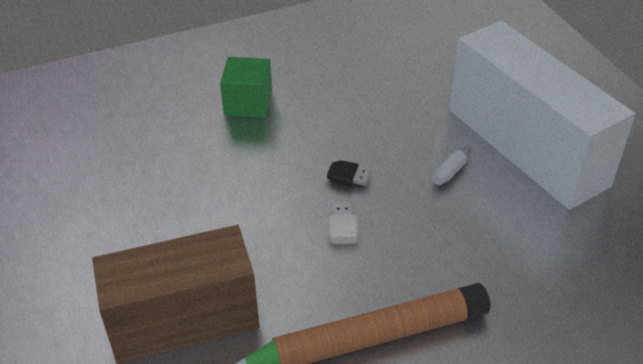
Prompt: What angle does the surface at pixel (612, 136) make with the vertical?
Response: 0 degrees

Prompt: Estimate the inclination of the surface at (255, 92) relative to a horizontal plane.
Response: 90 degrees

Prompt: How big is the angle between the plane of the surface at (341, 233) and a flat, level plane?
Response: 6 degrees

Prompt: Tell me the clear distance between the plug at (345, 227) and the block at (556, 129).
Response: 117 mm

